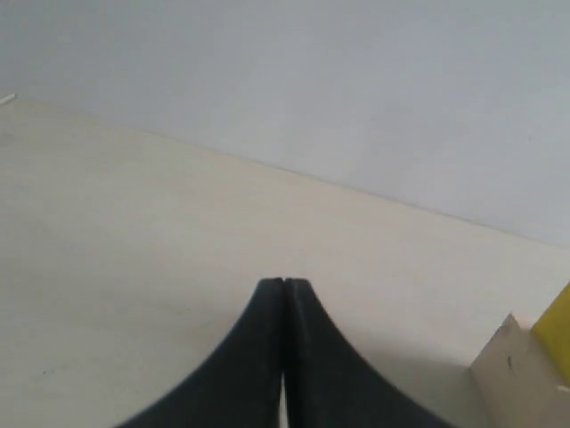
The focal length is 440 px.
Could you estimate how far pixel (354, 258) is from the camera? Measure in m. Number only. -> 0.546
Depth of pixel (518, 166) from the viewer? Measure in m. Number only. -> 0.683
Any idea how far pixel (372, 363) is from pixel (354, 258)? Measure in m. Number only. -> 0.159
